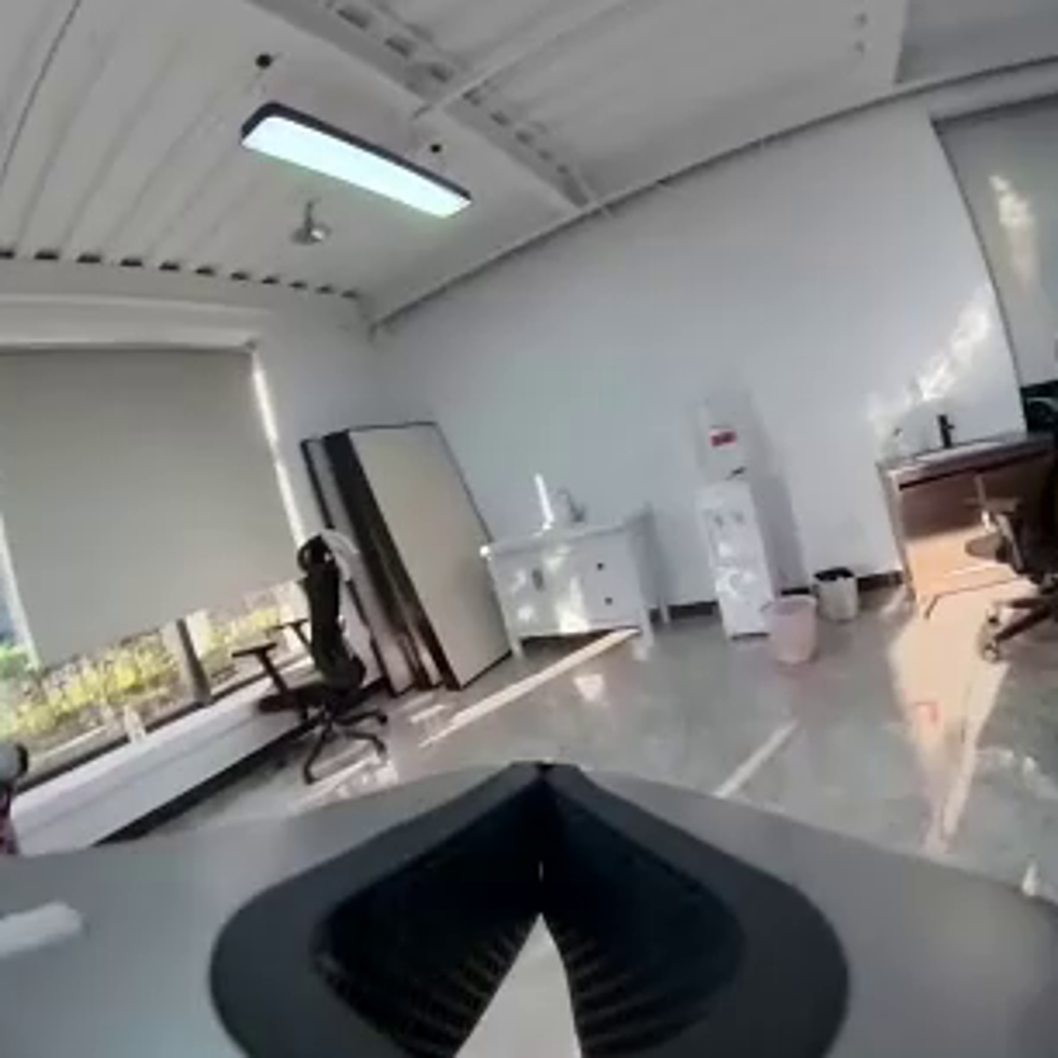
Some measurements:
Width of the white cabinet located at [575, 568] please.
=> 68.1 centimeters
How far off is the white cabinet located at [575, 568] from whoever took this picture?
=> 327.7 centimeters
